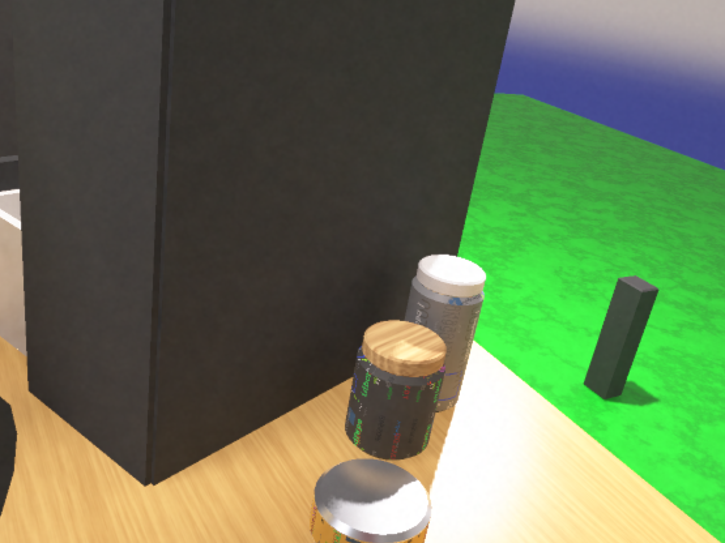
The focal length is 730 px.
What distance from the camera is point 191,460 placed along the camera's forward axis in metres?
0.563

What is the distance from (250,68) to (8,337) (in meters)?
0.366

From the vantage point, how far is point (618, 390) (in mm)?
1964

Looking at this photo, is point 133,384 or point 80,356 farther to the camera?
point 80,356

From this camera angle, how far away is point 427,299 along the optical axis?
2.072ft

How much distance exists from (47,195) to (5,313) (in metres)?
0.181

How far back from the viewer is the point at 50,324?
56.8cm

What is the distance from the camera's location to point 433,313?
63.3 cm

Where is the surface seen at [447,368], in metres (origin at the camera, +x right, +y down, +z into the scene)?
(0.077, 0.088, 0.654)

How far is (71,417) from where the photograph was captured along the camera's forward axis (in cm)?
58.3

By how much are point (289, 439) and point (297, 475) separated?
46mm

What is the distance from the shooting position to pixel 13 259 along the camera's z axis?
2.025 ft

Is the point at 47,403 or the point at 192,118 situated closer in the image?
the point at 192,118

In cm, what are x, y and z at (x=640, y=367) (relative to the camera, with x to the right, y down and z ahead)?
(83.2, 28.7, 215.6)

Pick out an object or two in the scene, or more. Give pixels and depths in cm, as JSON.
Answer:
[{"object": "can", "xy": [370, 516], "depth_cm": 49.5}, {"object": "jar", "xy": [395, 389], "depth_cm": 57.2}]

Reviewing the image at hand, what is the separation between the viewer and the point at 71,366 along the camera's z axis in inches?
22.17

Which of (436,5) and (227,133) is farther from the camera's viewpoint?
(436,5)

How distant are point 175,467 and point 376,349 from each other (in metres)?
0.177
